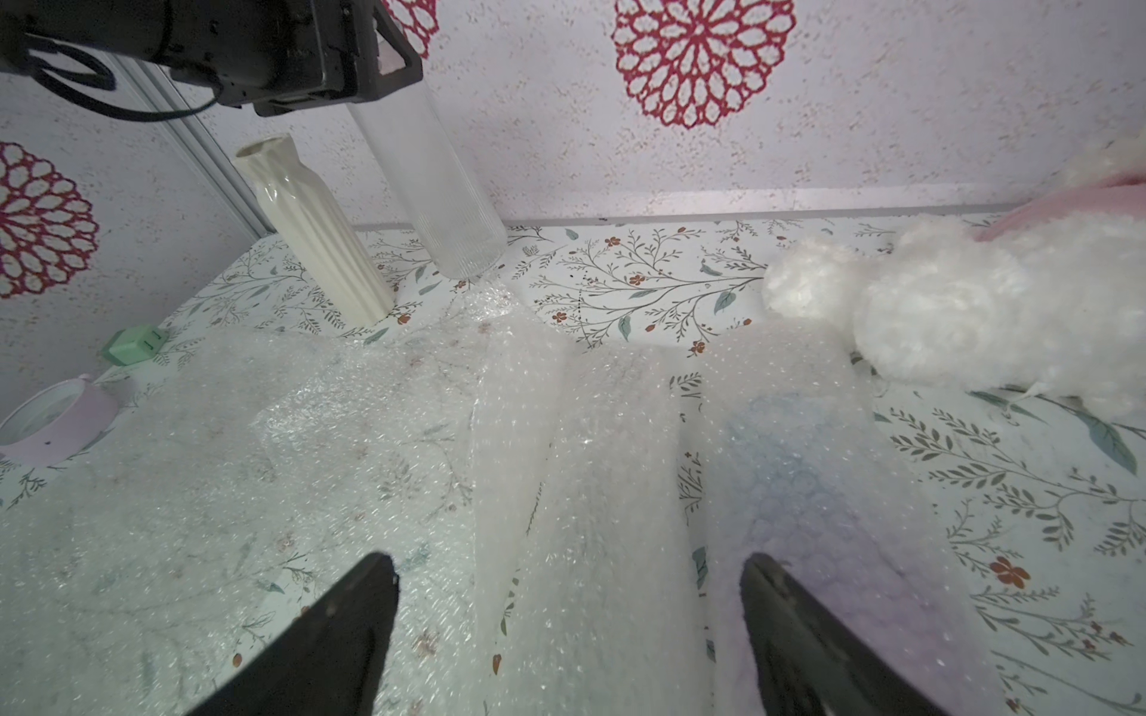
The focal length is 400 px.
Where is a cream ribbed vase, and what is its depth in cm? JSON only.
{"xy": [309, 228], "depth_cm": 37.7}
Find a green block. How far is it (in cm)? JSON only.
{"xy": [133, 343], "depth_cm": 48.8}
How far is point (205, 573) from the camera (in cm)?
30.1
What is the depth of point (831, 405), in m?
0.216
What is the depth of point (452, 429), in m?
0.344
